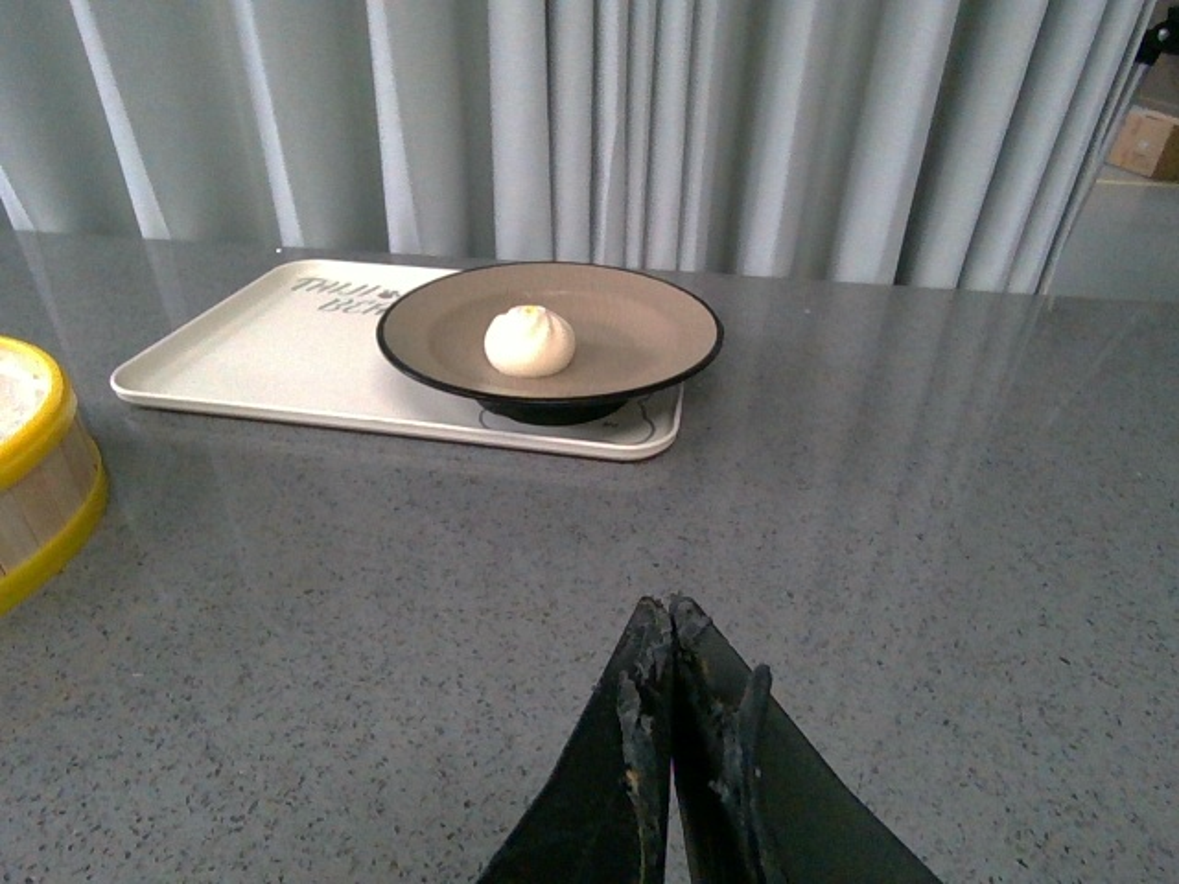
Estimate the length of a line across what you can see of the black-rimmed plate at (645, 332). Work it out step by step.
Physical size ~ 21.1 cm
Edge pixels: (378, 343), (721, 343)
Apparent size = 721 - 378 = 343 px
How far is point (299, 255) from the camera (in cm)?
74.3
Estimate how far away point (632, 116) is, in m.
0.640
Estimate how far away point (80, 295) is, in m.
0.639
